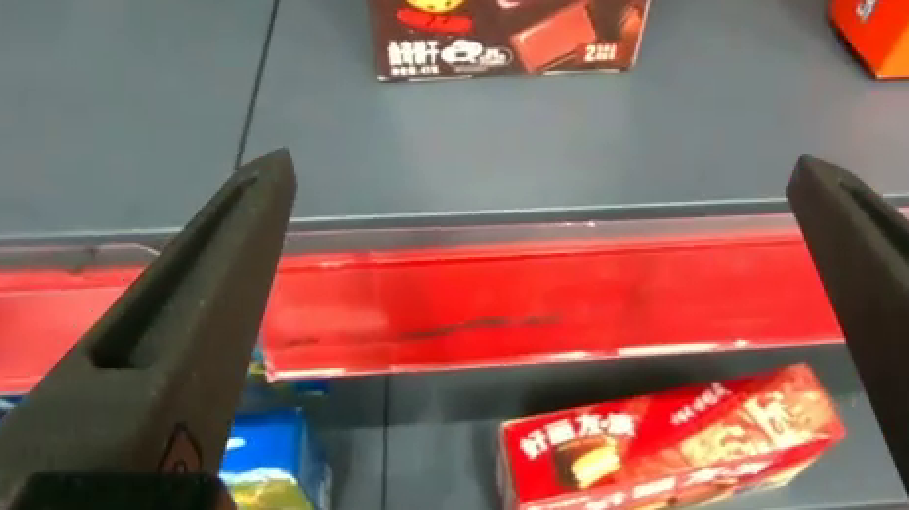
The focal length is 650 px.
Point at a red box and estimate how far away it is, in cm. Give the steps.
Position in the image: (674, 443)
Opposite edges: (503, 485), (838, 419)
Apparent size = √((838 − 503)² + (485 − 419)²) = 341 px
Actual size ≈ 23.8 cm
Distance = focal length × actual size / apparent size = 650 × 23.8 / 341 = 45.4 cm
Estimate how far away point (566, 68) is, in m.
0.221
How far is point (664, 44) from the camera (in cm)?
23.5
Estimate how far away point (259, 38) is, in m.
0.234
